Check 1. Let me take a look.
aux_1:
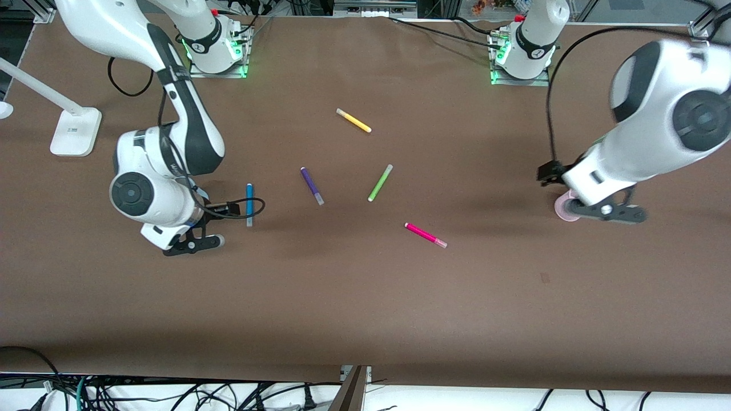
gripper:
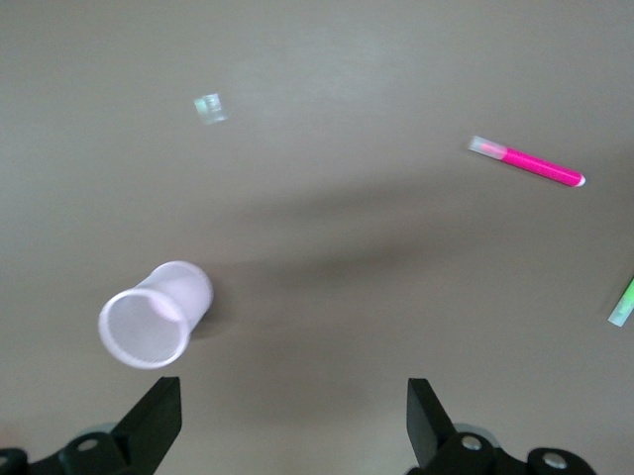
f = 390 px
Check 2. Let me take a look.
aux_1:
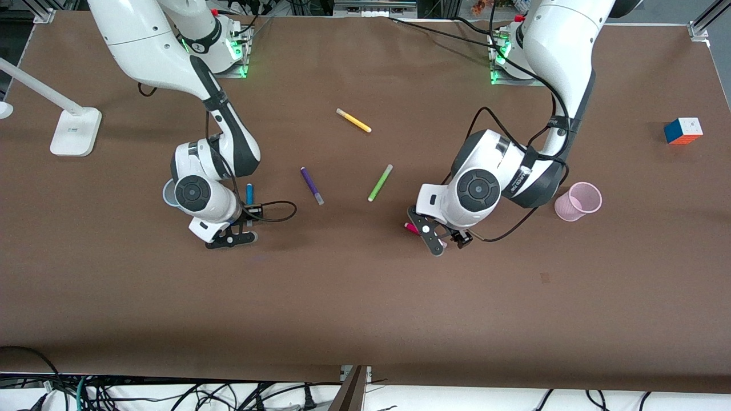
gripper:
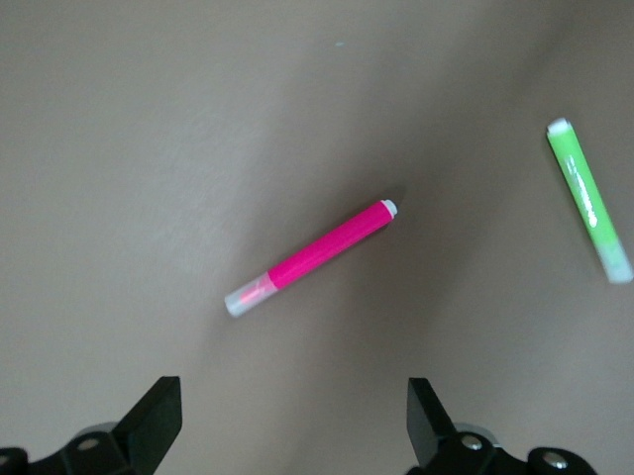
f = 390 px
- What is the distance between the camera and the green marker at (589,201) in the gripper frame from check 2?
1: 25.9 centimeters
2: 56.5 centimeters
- 1
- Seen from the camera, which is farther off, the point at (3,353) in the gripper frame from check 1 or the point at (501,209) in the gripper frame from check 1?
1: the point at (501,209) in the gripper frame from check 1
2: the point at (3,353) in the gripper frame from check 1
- 2
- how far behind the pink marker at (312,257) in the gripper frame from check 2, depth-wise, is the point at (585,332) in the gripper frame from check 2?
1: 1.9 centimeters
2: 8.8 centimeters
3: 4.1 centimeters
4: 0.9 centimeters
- 3
